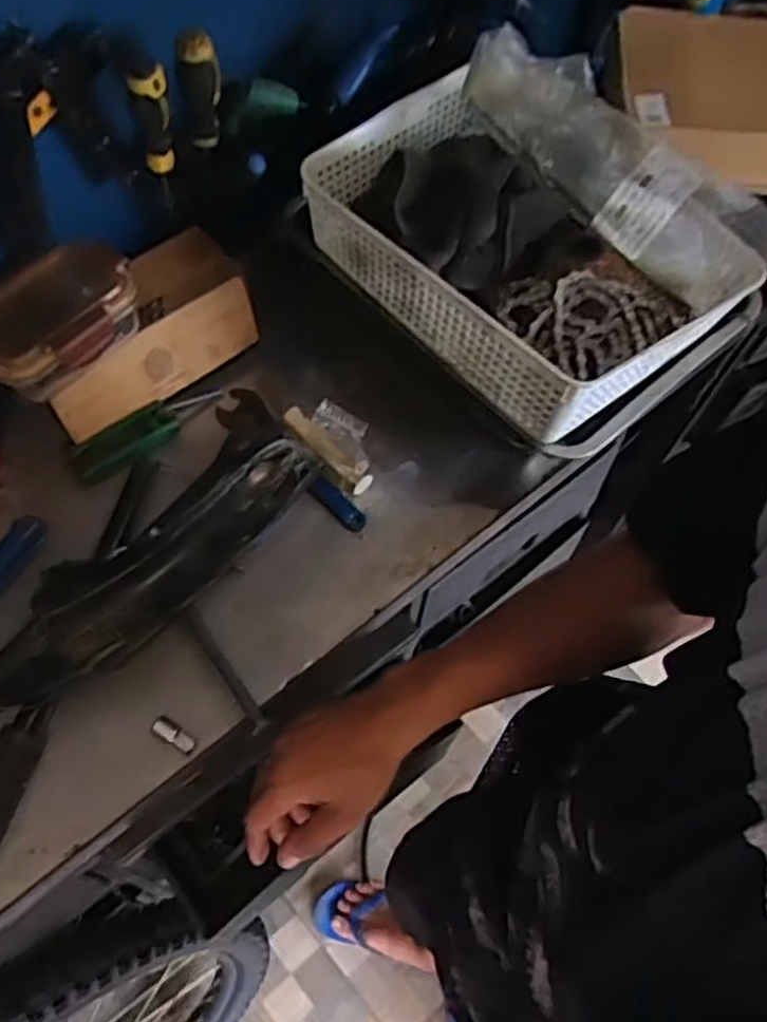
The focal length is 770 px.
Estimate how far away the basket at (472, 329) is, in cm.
68.7
